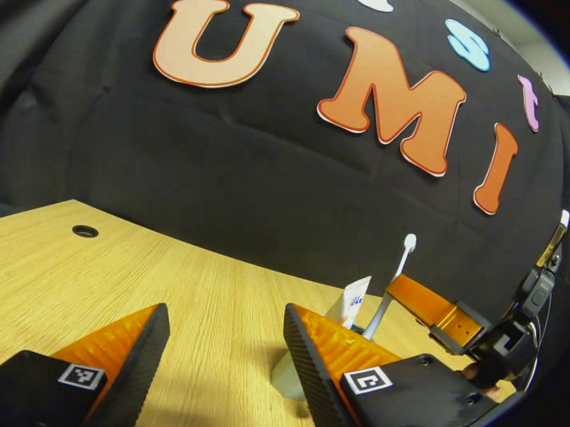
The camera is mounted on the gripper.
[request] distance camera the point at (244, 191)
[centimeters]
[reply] Looks like 55.8 centimeters.
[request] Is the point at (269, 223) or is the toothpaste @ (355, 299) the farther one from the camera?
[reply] The farther one is the point at (269, 223).
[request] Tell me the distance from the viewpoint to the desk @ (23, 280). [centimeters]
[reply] About 18.0 centimeters from the camera.
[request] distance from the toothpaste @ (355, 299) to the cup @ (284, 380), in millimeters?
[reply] roughly 135 millimeters
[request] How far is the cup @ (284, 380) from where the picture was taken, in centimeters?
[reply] About 22.8 centimeters from the camera.
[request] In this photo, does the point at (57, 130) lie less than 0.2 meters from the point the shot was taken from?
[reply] No.
